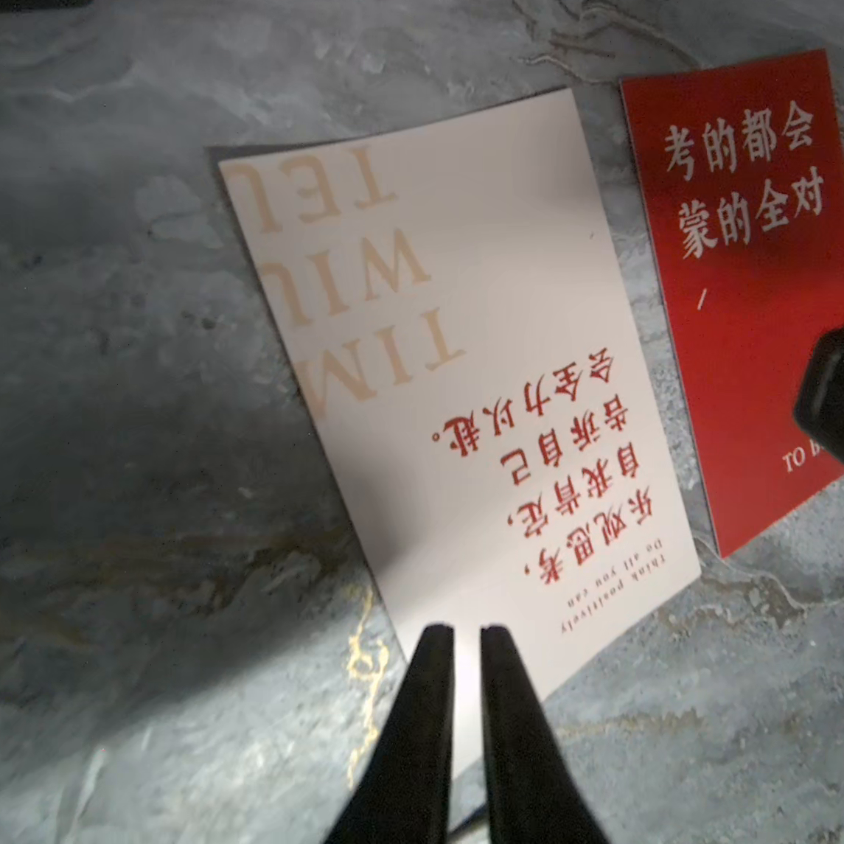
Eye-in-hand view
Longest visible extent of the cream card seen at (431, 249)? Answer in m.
0.143 metres
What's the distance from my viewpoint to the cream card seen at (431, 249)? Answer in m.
0.123 metres
